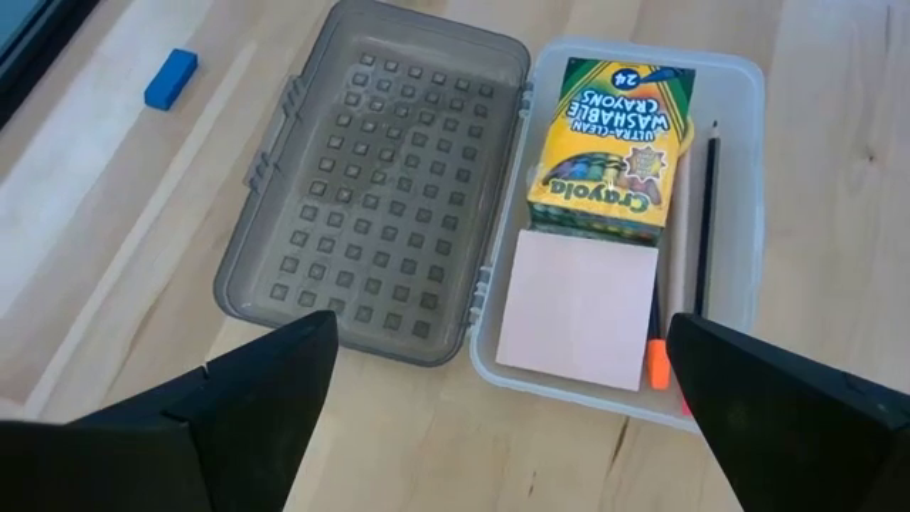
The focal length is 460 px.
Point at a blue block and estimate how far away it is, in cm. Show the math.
Pixel: (162, 91)
Endpoints: (152, 106), (189, 51)
Size in the image = sqrt((189 - 152)**2 + (106 - 51)**2) = 66 px
Actual size ~ 5.2 cm
Distance = focal length * actual size / size in the image = 460 * 5.2 / 66 = 36.2 cm
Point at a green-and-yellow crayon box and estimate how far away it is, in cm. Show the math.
Pixel: (620, 127)
Endpoints: (591, 230), (640, 64)
Size in the image = sqrt((640 - 591)**2 + (230 - 64)**2) = 173 px
Actual size ~ 10.1 cm
Distance = focal length * actual size / size in the image = 460 * 10.1 / 173 = 26.9 cm
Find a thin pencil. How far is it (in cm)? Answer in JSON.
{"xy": [705, 235], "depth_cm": 26.8}
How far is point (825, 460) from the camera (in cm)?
6.6
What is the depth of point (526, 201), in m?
0.278
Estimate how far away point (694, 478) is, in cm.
23.7
